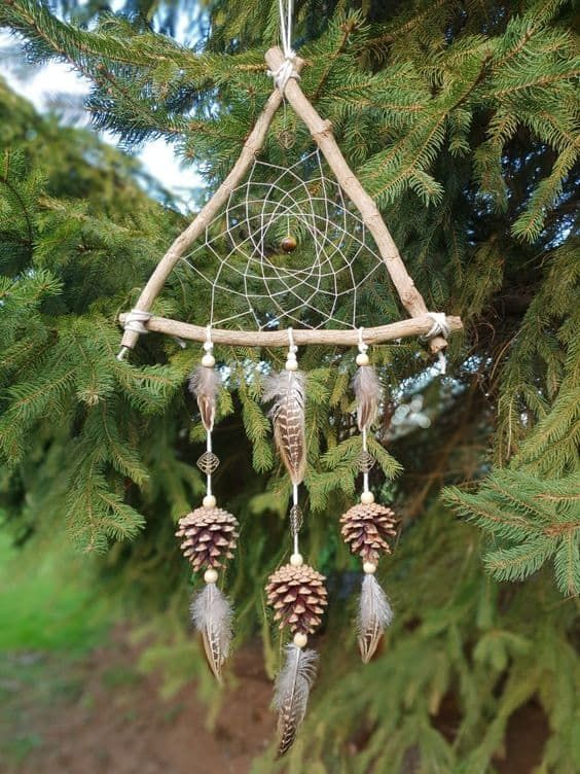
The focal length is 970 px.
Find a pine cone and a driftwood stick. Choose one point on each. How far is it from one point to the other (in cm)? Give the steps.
Pine cone: at (297, 597), depth ≈ 69.7 cm
Driftwood stick: at (298, 336), depth ≈ 71.9 cm
Difference across the image ≈ 18.9 cm
Depth difference = 71.9 - 69.7 = 2.2 cm
Distance = √(difference across the image² + depth difference²) = √(18.9² + 2.2²) = 19.0 cm
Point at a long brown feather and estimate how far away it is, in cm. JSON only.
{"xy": [288, 420], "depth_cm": 71.1}
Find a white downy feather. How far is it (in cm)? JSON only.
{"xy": [293, 693], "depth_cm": 70.0}
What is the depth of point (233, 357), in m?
0.827
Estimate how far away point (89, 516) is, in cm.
73.6
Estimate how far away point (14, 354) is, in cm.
73.6
